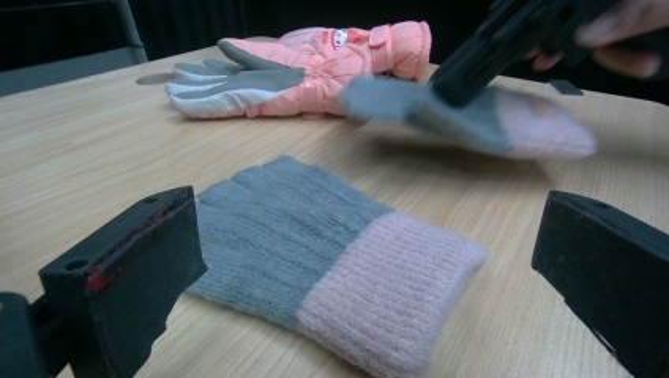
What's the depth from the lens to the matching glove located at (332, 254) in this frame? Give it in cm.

About 16.1 cm

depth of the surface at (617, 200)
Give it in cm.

About 21.4 cm

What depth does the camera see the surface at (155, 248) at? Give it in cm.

About 7.3 cm

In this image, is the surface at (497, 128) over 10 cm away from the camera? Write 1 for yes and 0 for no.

1

